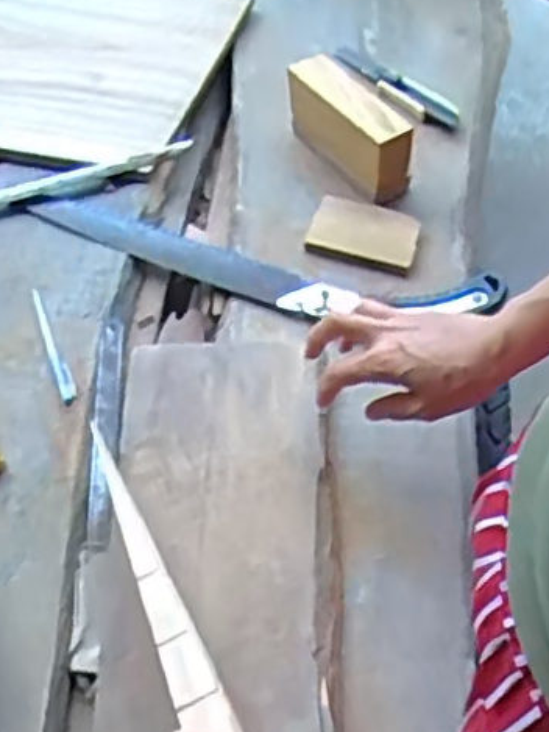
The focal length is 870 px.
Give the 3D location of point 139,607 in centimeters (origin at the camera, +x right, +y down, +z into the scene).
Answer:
(-9.3, 16.5, 62.4)

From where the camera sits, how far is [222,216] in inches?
34.25

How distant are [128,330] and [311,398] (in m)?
0.204

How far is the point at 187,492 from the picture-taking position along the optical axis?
0.680 m

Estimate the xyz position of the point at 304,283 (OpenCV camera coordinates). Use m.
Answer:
(0.027, -0.075, 0.786)

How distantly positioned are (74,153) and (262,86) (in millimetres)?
226

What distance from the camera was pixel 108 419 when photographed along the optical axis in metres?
0.737

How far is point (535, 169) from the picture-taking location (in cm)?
167.2

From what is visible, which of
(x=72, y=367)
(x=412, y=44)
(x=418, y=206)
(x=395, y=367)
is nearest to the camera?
(x=395, y=367)

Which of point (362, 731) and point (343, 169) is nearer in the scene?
point (362, 731)

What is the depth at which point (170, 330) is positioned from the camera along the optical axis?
2.629ft

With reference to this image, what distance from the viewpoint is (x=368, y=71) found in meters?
0.951

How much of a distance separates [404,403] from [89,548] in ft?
0.866

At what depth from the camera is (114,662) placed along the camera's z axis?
623 mm

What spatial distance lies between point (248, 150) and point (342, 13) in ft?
0.901

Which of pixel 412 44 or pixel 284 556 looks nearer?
pixel 284 556

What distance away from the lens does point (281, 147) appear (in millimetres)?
888

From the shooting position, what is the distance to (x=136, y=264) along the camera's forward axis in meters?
0.818

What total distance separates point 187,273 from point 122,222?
9.1cm

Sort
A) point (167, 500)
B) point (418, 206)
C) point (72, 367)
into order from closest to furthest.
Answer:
point (167, 500)
point (72, 367)
point (418, 206)

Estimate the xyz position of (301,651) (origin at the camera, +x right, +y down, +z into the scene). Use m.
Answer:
(0.018, 0.191, 0.614)

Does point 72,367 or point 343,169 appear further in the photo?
point 343,169

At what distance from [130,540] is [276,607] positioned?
11.2cm
